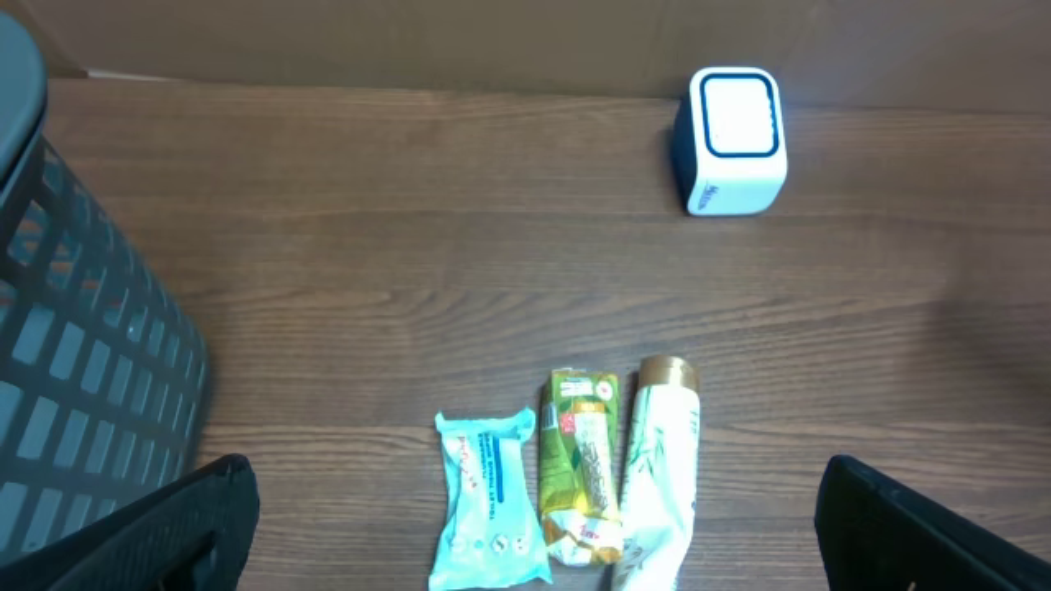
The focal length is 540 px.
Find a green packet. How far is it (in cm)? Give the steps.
Location: (582, 394)
Opposite edges: (541, 468), (611, 466)
Apparent size = √((611 − 541)² + (468 − 466)²) = 70 px
Physical size ≈ 5.2 cm
Distance = focal length × physical size ÷ apparent size = 540 × 5.2 ÷ 70 = 40.1 cm
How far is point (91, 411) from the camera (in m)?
0.26
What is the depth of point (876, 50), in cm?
55.4
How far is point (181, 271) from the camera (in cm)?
47.2
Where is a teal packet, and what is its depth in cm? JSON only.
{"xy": [490, 557], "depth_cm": 36.6}
